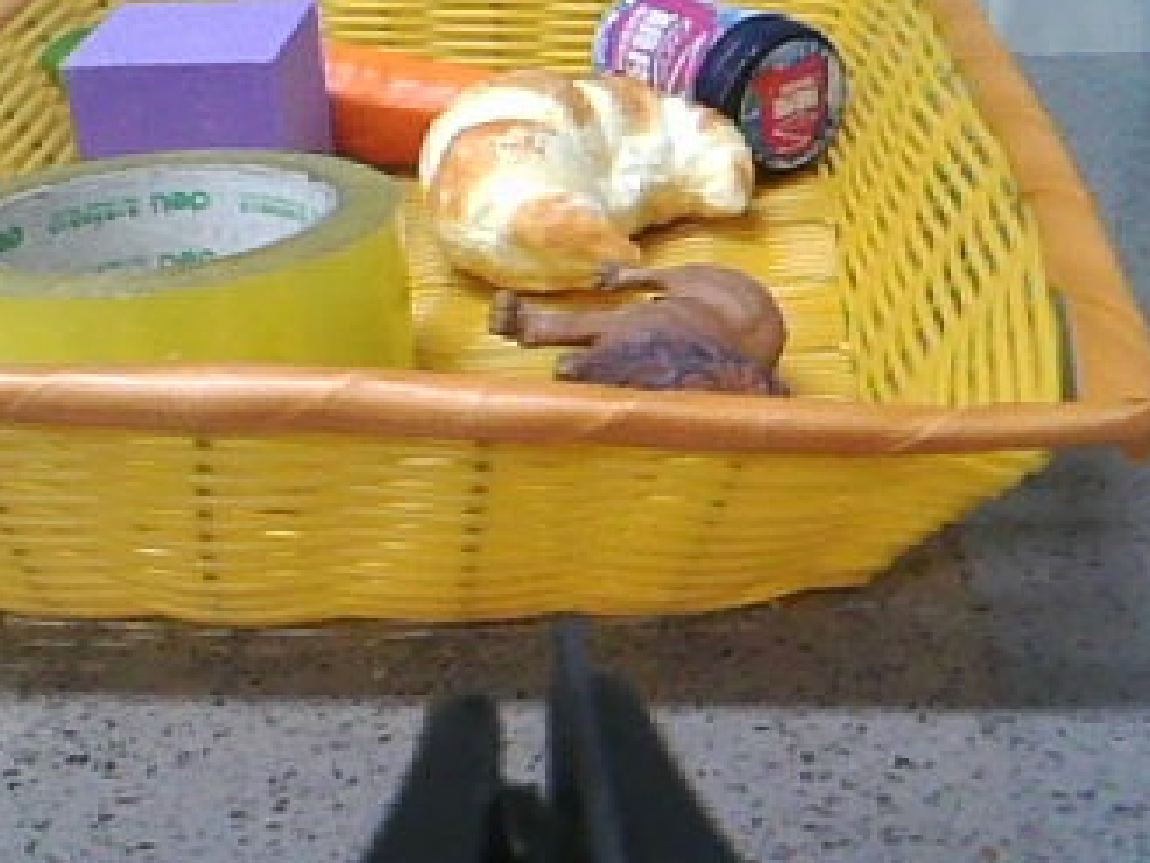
**the croissant at pixel (543, 169) how wide**
Something like 10 cm.

**Calculate the distance from the brown toy animal at pixel (714, 333) to the tape at pixel (312, 256).**
That's roughly 8 cm.

